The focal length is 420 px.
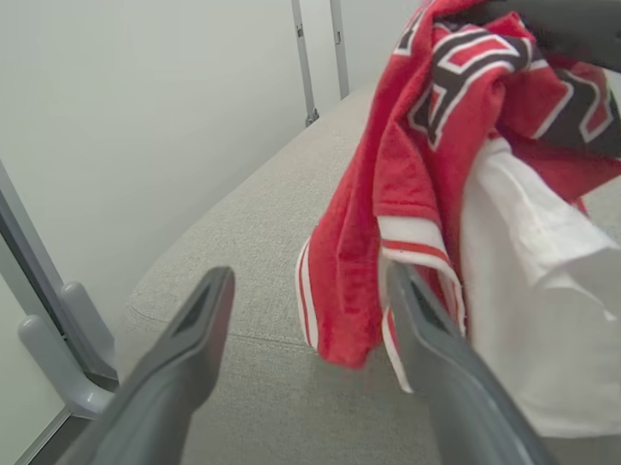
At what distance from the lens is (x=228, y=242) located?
435 mm

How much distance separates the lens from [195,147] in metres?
0.92

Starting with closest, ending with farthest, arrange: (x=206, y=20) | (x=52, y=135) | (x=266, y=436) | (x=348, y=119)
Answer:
(x=266, y=436), (x=52, y=135), (x=348, y=119), (x=206, y=20)

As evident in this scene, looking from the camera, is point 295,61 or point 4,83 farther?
point 295,61

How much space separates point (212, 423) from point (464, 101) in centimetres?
33.9

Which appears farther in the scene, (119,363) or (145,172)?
(145,172)

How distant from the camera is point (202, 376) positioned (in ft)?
0.27

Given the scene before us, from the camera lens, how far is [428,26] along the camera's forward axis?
0.15m

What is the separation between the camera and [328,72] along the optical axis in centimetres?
146.6

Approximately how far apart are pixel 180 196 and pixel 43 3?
40.0cm

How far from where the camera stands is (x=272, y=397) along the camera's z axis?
323mm

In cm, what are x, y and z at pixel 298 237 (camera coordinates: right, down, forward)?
(-1.1, 0.5, 40.6)

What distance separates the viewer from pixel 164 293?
403mm

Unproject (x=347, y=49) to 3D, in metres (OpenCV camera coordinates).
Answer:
(0.128, -0.623, 1.424)

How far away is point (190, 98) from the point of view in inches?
35.30

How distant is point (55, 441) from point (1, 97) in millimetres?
545

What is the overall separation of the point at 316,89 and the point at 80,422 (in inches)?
48.52

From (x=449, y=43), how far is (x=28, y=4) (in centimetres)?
65.5

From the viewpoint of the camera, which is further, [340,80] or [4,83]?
[340,80]

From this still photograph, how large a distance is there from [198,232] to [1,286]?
29.6 centimetres

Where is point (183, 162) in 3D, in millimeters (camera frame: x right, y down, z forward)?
(-266, -148, 883)

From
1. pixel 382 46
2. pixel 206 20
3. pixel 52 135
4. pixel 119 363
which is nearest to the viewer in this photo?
pixel 119 363

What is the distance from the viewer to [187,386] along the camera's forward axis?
0.08 meters
